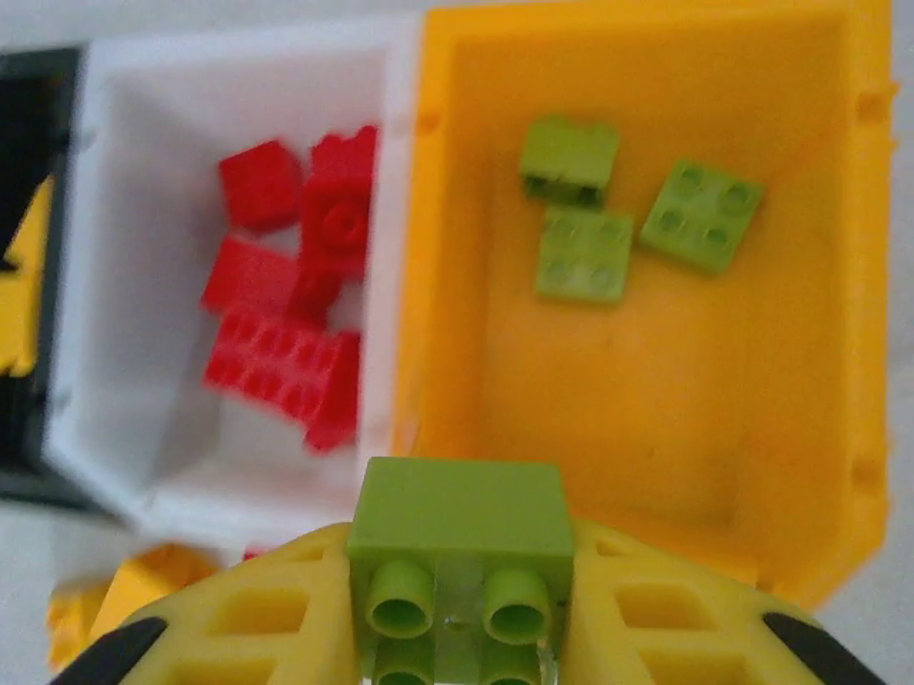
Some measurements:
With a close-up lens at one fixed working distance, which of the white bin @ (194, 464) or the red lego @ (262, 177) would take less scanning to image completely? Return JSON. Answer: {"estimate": "the red lego"}
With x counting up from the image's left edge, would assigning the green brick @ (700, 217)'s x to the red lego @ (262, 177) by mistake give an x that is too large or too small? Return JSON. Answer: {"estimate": "too large"}
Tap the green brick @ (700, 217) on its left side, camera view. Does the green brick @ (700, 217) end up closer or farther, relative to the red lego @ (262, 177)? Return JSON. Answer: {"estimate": "farther"}
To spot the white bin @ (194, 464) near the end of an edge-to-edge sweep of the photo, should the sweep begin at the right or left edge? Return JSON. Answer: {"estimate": "right"}
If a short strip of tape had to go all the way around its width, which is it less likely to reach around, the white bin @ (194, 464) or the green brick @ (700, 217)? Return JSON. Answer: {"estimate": "the white bin"}
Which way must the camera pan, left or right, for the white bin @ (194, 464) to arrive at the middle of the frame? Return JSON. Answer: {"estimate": "left"}
